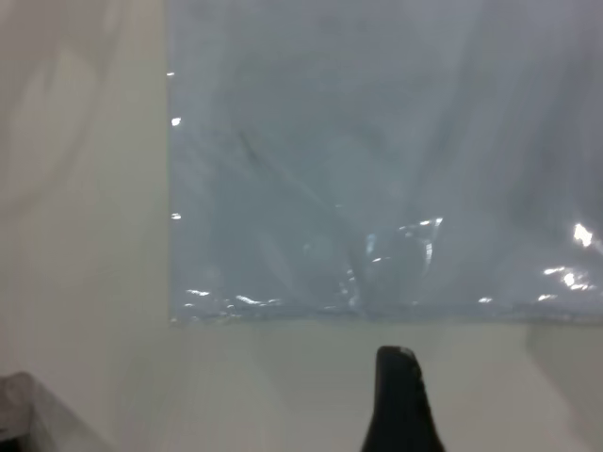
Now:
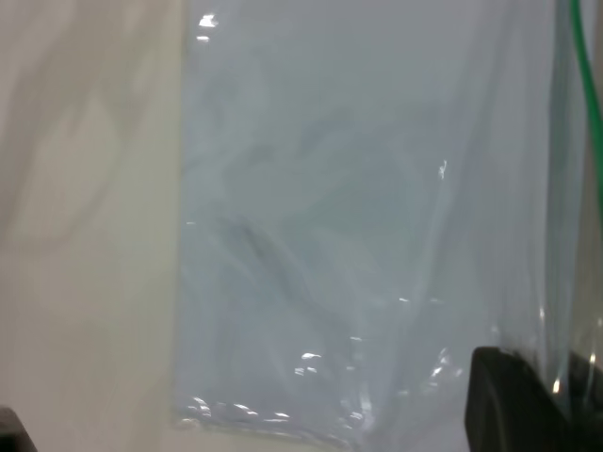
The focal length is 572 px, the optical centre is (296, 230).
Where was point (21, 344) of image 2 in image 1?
[28, 300]
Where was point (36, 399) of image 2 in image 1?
[54, 348]
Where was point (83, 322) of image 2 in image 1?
[92, 261]
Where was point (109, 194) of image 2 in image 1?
[99, 132]
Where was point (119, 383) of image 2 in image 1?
[141, 306]
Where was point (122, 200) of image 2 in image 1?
[114, 133]
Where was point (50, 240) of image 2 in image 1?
[42, 193]
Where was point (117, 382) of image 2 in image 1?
[139, 306]
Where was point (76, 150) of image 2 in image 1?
[55, 98]
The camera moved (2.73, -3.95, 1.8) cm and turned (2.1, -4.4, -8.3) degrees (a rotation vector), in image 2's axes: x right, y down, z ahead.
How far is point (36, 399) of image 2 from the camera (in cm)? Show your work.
In image 1: (54, 348)
Lens distortion: small
Without the rotation = (54, 348) rotated by (-2.1, 4.4, 8.3) degrees = (87, 334)
Disparity in y = 334 - 399 = -65 px
Pixels from centre = 334 - 230 = 104 px
Depth = (focal length × move down - pixels from centre × move ahead) / disparity = (572 × (-3.95) - 104 × 1.8) / (-65) = (-2259.4 - 187.2) / (-65) = -2446.6 / (-65) = 37.6 cm
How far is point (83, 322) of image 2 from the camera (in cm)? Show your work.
In image 1: (92, 261)
Lens distortion: small
Without the rotation = (92, 261) rotated by (-2.1, 4.4, 8.3) degrees = (136, 255)
Disparity in y = 255 - 322 = -67 px
Pixels from centre = 255 - 230 = 25 px
Depth = (focal length × move down - pixels from centre × move ahead) / disparity = (572 × (-3.95) - 25 × 1.8) / (-67) = (-2259.4 - 45) / (-67) = -2304.4 / (-67) = 34.4 cm
